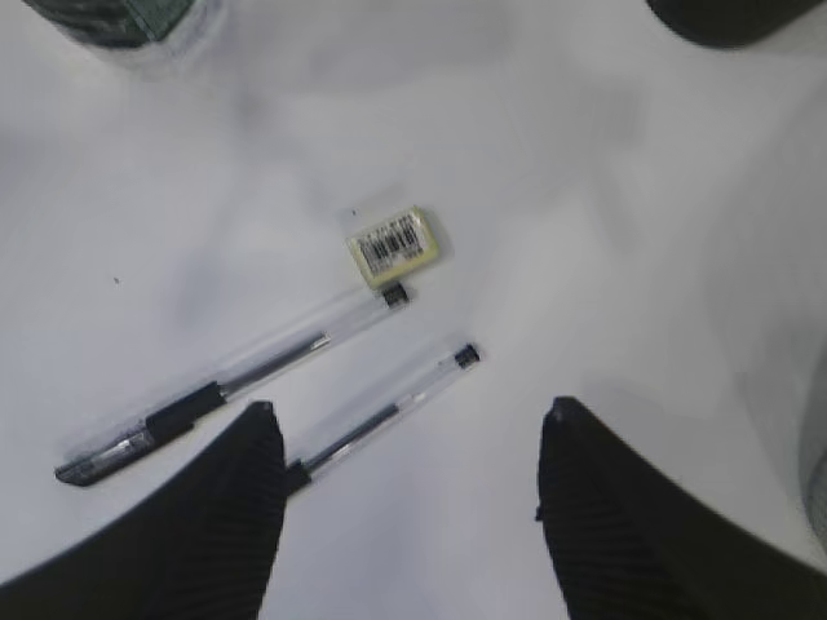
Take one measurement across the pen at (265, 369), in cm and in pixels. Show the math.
Physical size ≈ 15.0 cm
Edges: (64, 482), (404, 292)
Size in the image = √((404 - 64)² + (482 - 292)²) = 389 px
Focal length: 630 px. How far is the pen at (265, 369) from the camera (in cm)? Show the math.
Distance = focal length · physical size / size in the image = 630 · 15.0 / 389 = 24.3 cm
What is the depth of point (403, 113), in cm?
26.2
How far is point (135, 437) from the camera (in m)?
0.249
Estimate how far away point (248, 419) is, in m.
0.106
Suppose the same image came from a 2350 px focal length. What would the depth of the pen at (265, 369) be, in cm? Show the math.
Distance = focal length · physical size / size in the image = 2350 · 15.0 / 389 = 90.6 cm
